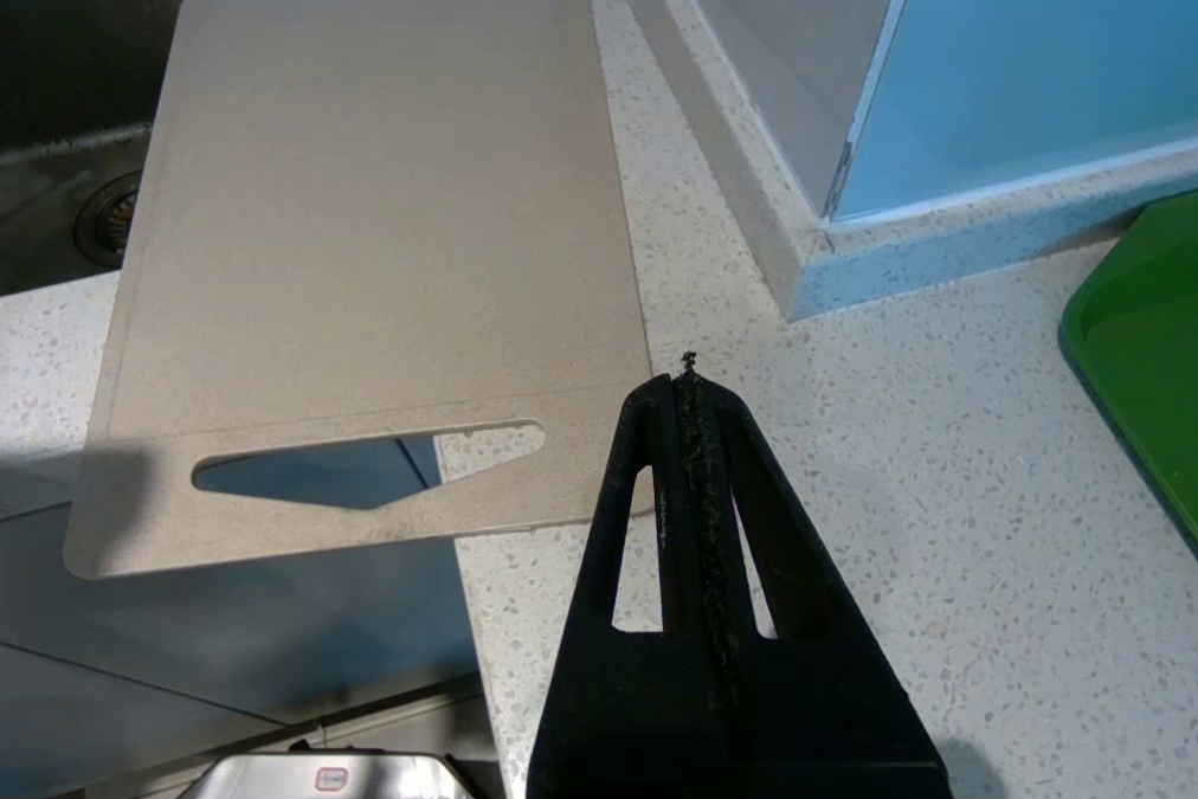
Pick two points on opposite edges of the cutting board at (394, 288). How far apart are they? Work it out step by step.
Real span ≈ 23.1 cm
Opposite edges: (120, 288), (638, 288)
Span in pixels = 638 − 120 = 518 px
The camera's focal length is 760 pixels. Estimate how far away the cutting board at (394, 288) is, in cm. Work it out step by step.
Depth = focal length × real span ÷ span in pixels = 760 × 23.1 ÷ 518 = 33.9 cm
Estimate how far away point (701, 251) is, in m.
0.357
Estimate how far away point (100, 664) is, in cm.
52.1
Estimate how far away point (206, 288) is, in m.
0.335
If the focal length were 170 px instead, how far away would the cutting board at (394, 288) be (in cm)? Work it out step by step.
Depth = focal length × real span ÷ span in pixels = 170 × 23.1 ÷ 518 = 7.6 cm
